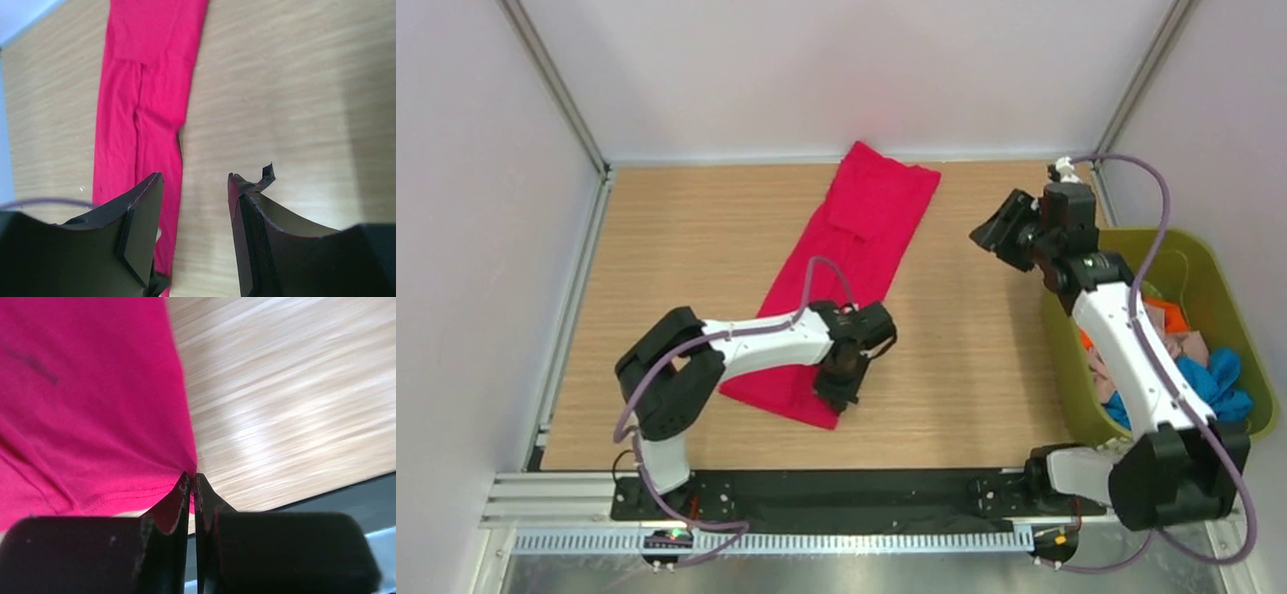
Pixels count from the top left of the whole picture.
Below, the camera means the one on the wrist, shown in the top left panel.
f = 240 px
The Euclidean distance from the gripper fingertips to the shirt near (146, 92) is 31.6 cm.
